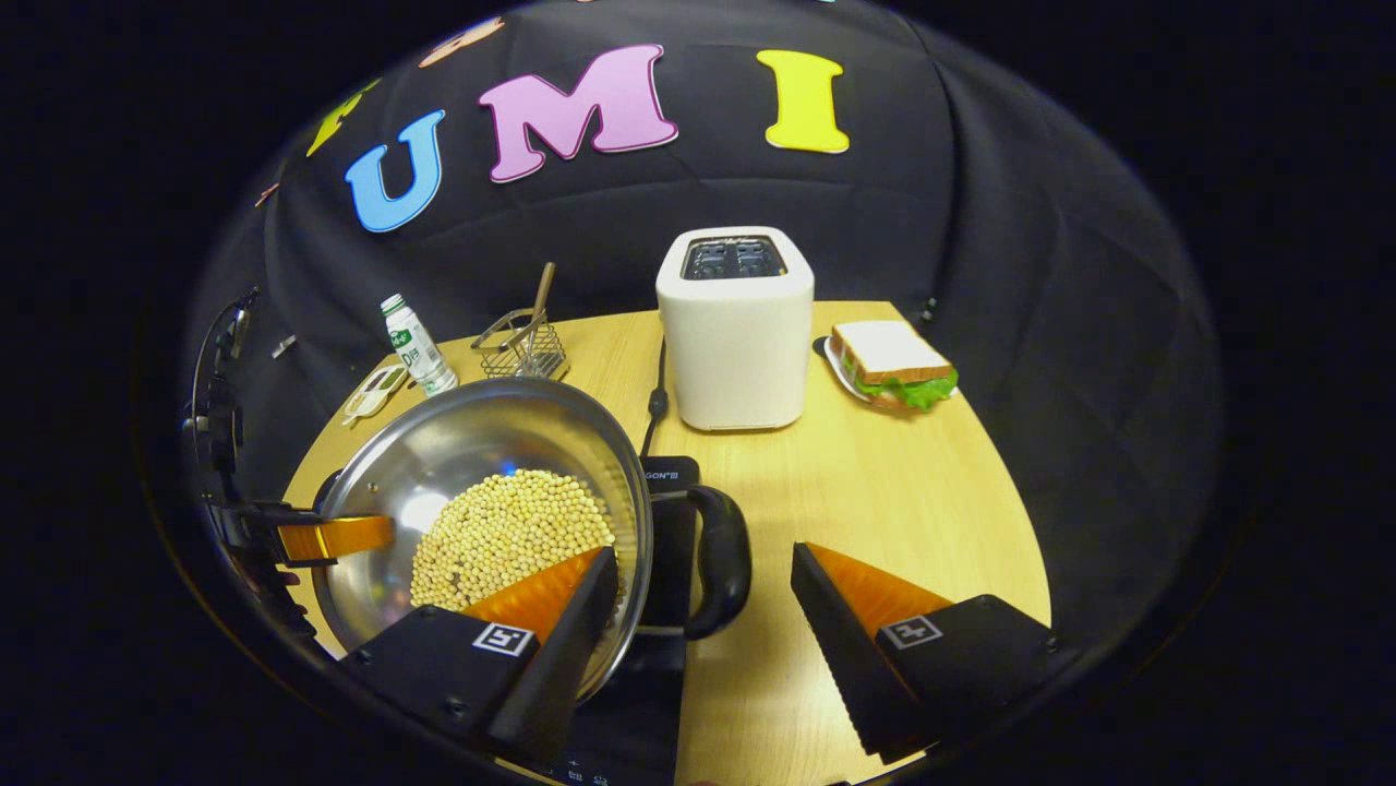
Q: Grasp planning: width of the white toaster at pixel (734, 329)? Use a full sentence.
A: To grasp the white toaster at pixel (734, 329), the gripper must open about 11.9 centimetres.
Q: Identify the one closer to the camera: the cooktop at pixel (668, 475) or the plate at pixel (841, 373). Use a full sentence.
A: Out of the cooktop at pixel (668, 475) and the plate at pixel (841, 373), closest to the camera is the cooktop.
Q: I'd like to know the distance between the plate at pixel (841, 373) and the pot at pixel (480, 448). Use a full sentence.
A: The straight-line distance between the plate at pixel (841, 373) and the pot at pixel (480, 448) is 38.2 centimetres.
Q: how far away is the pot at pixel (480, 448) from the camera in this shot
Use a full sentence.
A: The camera is separated from the pot at pixel (480, 448) by 26.1 centimetres.
